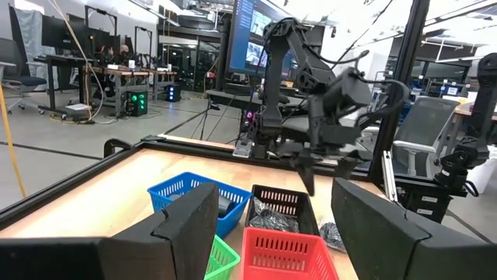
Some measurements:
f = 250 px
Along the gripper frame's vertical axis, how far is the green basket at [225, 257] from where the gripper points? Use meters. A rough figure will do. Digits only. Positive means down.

0.18

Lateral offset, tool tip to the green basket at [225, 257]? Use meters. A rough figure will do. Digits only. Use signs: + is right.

-0.04

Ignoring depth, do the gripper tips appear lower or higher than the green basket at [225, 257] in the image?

higher

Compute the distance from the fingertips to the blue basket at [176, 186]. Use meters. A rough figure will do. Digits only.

0.42

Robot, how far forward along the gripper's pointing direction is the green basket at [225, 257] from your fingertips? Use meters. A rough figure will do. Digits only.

0.15

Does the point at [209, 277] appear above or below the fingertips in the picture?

below

